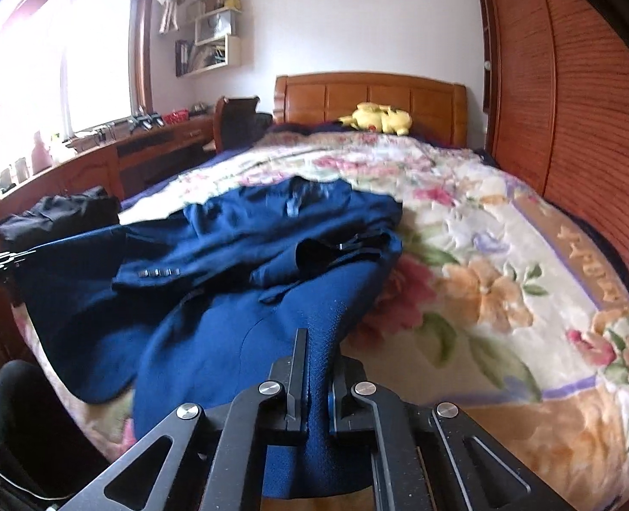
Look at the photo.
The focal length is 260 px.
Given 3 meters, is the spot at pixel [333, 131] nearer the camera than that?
Yes.
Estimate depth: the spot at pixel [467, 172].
0.864 meters.
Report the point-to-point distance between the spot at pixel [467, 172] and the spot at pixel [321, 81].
1.372 meters.
